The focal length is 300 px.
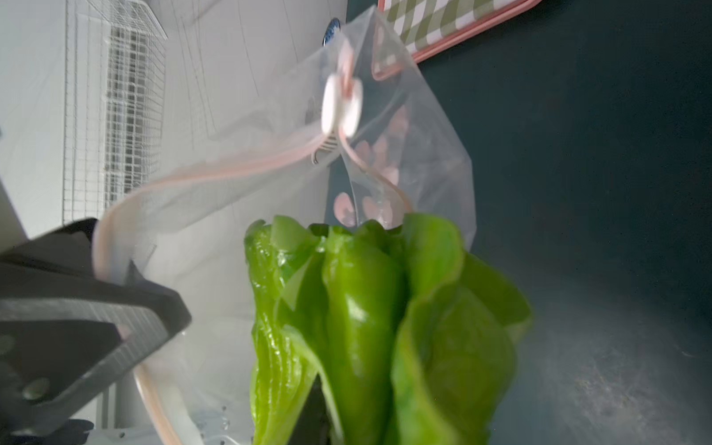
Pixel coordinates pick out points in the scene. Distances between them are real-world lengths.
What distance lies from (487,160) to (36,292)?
11.68 inches

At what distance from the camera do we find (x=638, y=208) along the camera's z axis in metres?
0.173

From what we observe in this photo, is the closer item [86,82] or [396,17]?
[396,17]

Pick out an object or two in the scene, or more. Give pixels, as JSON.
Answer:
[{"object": "leaves", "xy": [364, 315]}]

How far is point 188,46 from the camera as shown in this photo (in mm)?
551

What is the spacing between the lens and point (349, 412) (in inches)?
2.61

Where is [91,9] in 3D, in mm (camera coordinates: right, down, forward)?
(-443, -333, 482)

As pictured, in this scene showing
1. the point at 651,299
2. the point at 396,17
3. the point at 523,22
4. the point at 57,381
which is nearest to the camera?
the point at 57,381

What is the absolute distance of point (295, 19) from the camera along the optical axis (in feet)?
1.998

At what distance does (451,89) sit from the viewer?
1.043 feet

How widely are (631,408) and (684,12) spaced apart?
0.207 m

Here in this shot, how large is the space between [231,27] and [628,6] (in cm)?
61.7

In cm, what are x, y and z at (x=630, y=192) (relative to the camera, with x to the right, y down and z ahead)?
(16.4, -1.7, 17.7)

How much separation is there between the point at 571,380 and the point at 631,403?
0.032 meters

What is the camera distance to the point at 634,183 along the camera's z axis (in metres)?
0.175

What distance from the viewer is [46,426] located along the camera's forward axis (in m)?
0.123

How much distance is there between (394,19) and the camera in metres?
0.407

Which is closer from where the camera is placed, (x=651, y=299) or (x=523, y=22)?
(x=651, y=299)
